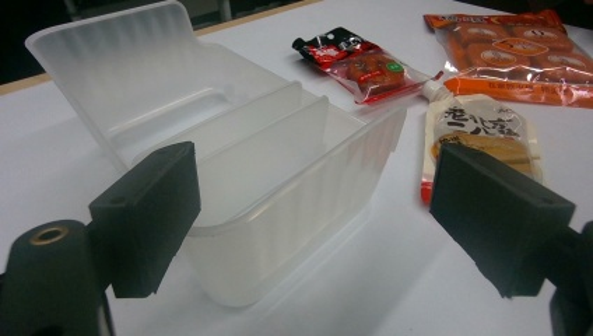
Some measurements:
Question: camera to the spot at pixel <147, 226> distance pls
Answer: around 0.070 m

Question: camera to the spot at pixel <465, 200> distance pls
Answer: around 0.085 m

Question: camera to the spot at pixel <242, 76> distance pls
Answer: around 0.281 m

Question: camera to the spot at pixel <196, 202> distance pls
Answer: around 0.097 m

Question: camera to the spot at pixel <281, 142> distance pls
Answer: around 0.202 m

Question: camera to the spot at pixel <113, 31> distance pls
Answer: around 0.241 m

